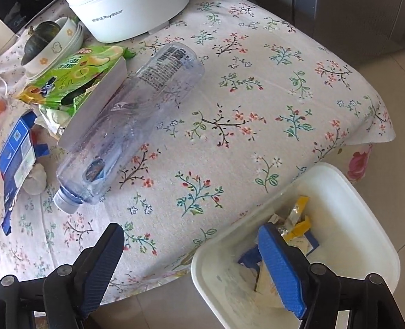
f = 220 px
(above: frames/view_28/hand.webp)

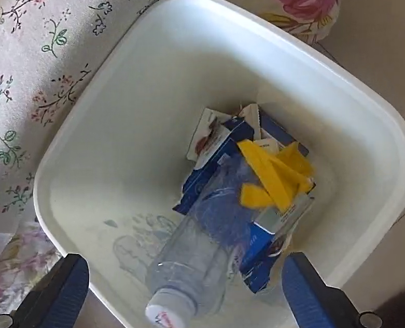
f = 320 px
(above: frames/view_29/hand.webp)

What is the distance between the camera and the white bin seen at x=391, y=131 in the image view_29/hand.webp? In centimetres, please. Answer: 16.4 centimeters
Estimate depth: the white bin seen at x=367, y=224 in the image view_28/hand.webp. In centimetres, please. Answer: 20.9 centimeters
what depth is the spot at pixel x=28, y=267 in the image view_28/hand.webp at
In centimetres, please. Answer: 22.5 centimeters
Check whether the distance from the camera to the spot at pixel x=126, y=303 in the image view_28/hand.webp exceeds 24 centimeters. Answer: Yep
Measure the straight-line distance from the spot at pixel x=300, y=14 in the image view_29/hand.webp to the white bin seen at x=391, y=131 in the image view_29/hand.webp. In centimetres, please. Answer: 18.0 centimeters
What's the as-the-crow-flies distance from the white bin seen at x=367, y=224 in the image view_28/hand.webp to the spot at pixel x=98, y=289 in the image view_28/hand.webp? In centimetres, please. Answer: 28.7 centimeters
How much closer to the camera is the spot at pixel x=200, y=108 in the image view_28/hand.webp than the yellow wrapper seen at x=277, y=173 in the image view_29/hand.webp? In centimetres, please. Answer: 4.5 centimeters
